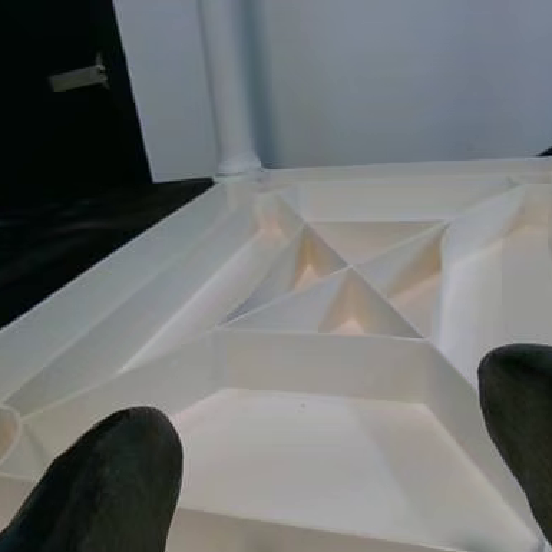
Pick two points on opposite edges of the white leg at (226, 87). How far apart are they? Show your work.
Real span ≈ 3.6 cm
Endpoints: (211, 89), (247, 85)
Span in pixels = sqrt((247 - 211)^2 + (89 - 85)^2) = 36 px
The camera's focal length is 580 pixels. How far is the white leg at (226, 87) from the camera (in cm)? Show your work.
Distance from the camera = focal length * real span / span in pixels = 580 * 3.6 / 36 = 58.0 cm
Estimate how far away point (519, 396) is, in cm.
9.1
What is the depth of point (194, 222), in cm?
48.1
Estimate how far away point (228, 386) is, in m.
0.30
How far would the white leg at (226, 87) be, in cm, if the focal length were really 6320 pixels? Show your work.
Distance from the camera = focal length * real span / span in pixels = 6320 * 3.6 / 36 = 632.0 cm
